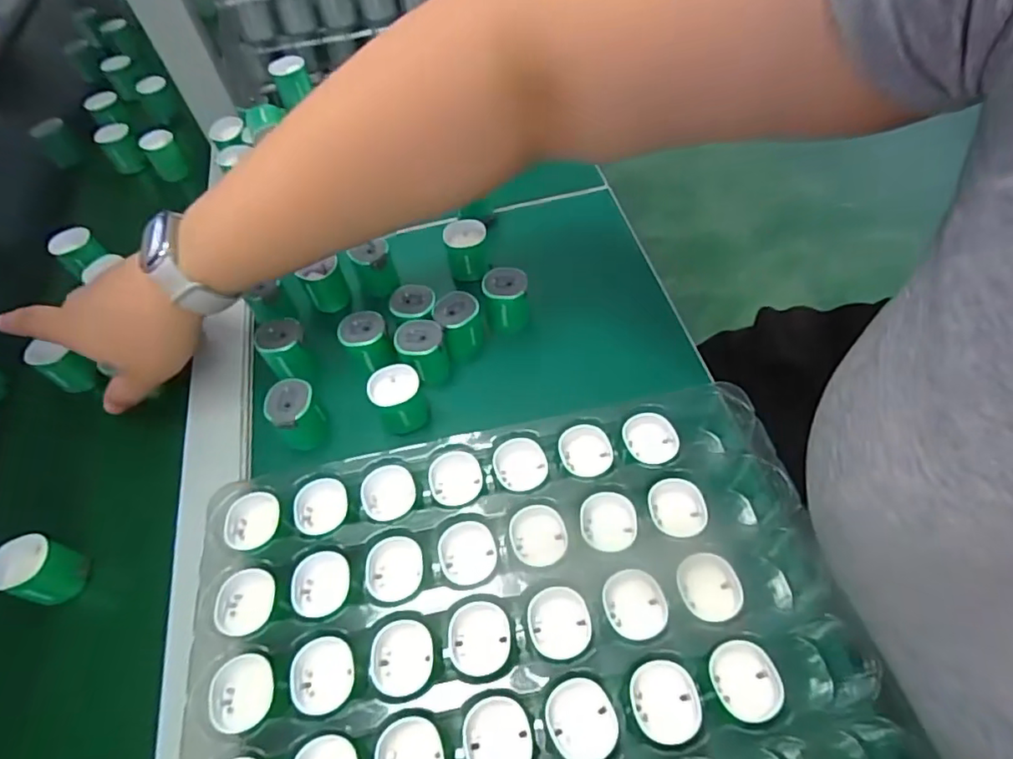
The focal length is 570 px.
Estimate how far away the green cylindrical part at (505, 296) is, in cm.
38.2
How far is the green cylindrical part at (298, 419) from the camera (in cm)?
34.8
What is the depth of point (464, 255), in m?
0.401
